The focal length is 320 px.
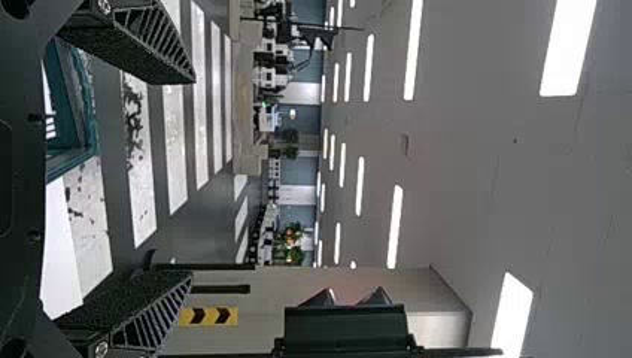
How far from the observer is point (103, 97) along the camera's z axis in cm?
201.4

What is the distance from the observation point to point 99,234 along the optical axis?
2008 mm

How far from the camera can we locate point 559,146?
5.937 ft

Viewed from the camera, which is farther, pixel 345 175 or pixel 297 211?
pixel 297 211

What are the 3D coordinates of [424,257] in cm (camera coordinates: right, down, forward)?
(119.5, 88.6, 357.5)

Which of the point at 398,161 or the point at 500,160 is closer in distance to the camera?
the point at 500,160

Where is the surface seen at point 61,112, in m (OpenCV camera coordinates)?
(-0.336, -0.086, 0.423)

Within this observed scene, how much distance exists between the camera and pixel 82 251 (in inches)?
72.81

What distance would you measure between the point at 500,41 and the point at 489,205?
122.5 centimetres

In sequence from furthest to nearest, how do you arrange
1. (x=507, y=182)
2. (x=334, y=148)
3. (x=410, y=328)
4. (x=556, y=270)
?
(x=334, y=148), (x=410, y=328), (x=507, y=182), (x=556, y=270)

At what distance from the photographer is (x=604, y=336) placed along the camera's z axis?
5.040ft

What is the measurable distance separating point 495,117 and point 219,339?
2.702m

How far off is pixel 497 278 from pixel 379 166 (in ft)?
10.743

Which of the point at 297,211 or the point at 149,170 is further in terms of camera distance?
the point at 297,211

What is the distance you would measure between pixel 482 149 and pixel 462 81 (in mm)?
721

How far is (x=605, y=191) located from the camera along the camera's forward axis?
1537mm

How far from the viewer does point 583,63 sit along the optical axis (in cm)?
167.3

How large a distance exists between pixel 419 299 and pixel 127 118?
2741 mm

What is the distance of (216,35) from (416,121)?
3.247 m

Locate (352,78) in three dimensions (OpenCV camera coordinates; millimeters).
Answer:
(884, -2414, 7858)

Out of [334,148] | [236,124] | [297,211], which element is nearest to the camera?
[236,124]

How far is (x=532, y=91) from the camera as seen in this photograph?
202.8 centimetres

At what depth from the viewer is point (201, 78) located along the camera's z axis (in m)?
4.163
